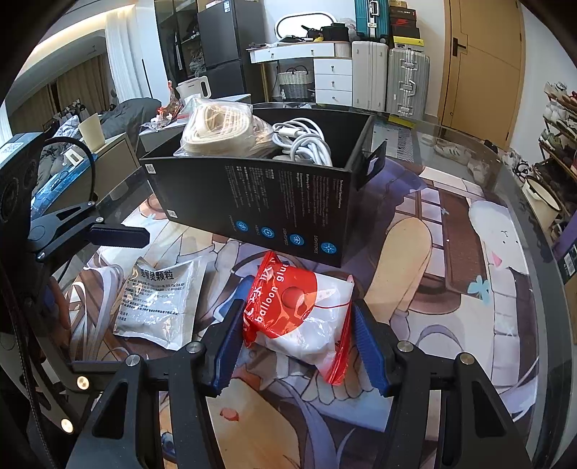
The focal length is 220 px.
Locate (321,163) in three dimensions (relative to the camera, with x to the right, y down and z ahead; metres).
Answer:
(0.012, -0.045, 0.110)

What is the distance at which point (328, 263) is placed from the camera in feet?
0.492

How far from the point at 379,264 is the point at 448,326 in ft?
0.218

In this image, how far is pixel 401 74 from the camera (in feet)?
3.934

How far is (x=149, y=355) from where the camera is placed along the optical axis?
0.362ft

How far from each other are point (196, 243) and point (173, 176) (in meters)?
0.061

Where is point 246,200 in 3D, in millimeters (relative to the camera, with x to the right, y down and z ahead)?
(-33, -31, 134)

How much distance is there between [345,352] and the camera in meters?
0.096

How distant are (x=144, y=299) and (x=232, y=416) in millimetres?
104

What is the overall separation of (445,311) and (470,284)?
38 millimetres

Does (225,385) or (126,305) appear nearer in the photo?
(225,385)

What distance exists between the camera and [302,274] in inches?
4.64

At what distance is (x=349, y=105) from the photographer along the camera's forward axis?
5.418 ft

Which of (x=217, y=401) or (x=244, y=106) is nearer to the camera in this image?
(x=217, y=401)

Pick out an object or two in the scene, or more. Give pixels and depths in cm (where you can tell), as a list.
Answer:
- printed mat [469,289]: 12.8 cm
- bagged beige roll [216,128]: 13.7 cm
- white cable coil [305,143]
- black box [267,202]: 12.8 cm

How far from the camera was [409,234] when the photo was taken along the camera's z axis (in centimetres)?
16.6

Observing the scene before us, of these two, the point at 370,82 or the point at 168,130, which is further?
the point at 370,82

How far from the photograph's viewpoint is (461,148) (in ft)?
1.049
